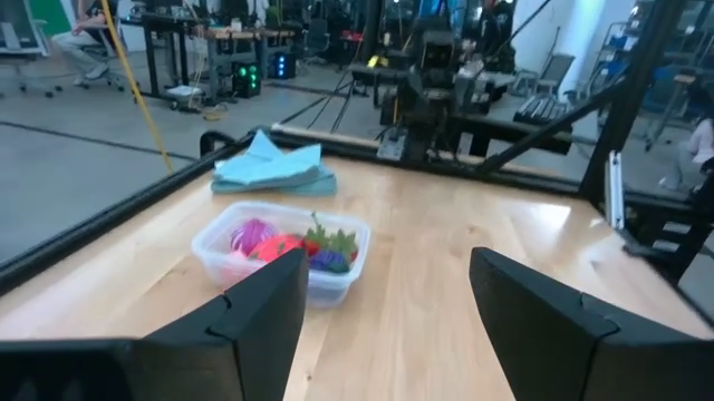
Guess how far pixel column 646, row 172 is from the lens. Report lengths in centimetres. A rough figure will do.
359 centimetres, roughly.

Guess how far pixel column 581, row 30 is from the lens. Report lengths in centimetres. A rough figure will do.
415 centimetres, roughly.

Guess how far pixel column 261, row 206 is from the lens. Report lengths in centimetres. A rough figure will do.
44 centimetres, roughly.

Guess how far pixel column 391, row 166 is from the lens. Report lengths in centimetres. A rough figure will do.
78 centimetres, roughly.

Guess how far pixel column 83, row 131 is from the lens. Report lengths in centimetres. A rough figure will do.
313 centimetres, roughly.

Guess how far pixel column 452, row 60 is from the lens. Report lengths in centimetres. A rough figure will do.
54 centimetres, roughly.

